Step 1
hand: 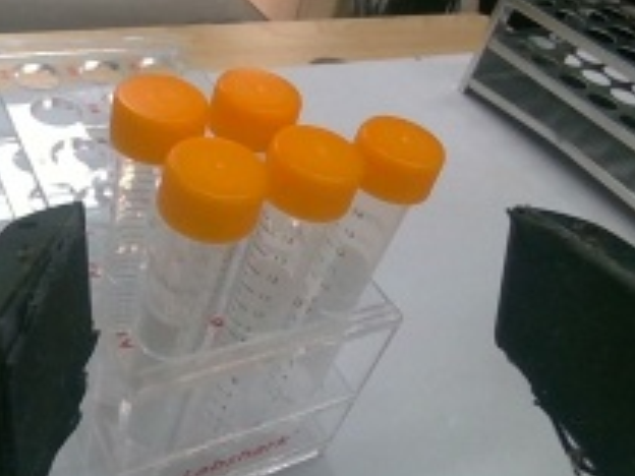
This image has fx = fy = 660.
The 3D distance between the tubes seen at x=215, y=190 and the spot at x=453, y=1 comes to 1587 mm.
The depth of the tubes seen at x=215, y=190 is 121 mm.
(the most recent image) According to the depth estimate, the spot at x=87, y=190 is 185 mm from the camera.
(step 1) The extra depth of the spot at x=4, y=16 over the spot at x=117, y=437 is 1569 mm.
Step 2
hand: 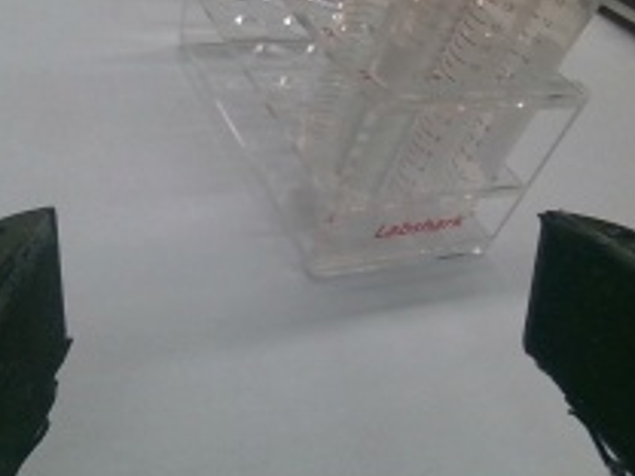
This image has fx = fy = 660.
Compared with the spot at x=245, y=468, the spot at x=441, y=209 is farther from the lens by 63 mm.
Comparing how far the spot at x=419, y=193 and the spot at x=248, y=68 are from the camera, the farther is the spot at x=248, y=68.
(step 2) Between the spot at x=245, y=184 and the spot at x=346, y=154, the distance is 65 mm.
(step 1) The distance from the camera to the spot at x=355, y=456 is 230 mm.
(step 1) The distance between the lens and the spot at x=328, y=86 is 430 mm.
